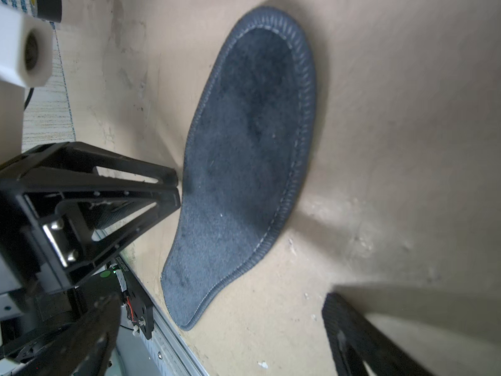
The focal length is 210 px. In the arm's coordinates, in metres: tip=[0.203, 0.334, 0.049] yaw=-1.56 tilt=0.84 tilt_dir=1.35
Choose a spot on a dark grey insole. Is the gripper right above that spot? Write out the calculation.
Dark grey insole: at (250, 132)
Going straight down, the gripper lands at: (273, 268)
Offset right in the image ≈ -0.016 m
Offset up in the image ≈ 0.069 m
Image right, in the arm's axes = (cos(yaw), sin(yaw)) = (cos(-1.56), sin(-1.56)) = (0.011, -1.000)
Image up, in the arm's axes = (-sin(yaw), cos(yaw)) = (1.000, 0.011)
Move = offset right × image right + offset up × image up = -0.016 × (0.011, -1.000) + 0.069 × (1.000, 0.011) = (0.069, 0.017) m
New position = tip + move = (0.203, 0.334) + (0.069, 0.017) = (0.272, 0.351) m
Length of the move = √(0.069² + 0.017²) = 0.071 m
Lined up (within 0.02 m)? 0.071 ≥ 0.02, so no
